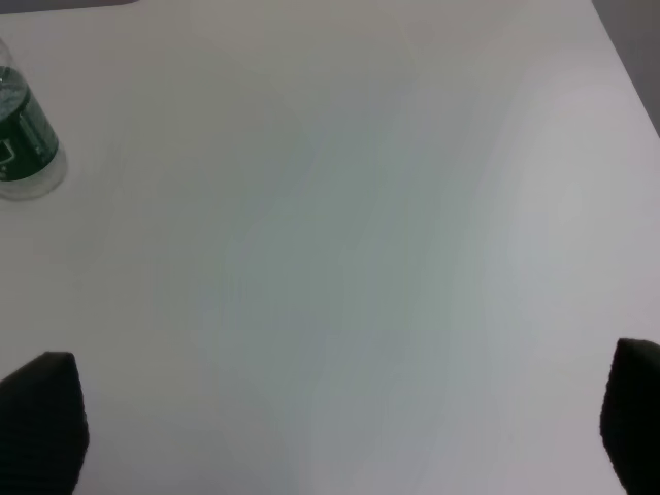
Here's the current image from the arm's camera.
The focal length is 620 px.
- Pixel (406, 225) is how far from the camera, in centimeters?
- Approx. 38.0 centimeters.
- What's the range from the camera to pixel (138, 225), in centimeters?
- Approx. 37.8 centimeters.
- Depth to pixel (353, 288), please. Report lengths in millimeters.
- Approx. 353 millimeters.
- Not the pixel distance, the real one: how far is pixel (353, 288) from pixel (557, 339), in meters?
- Approx. 0.113 meters.
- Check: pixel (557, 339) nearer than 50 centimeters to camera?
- Yes.
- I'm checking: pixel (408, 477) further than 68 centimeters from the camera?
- No.
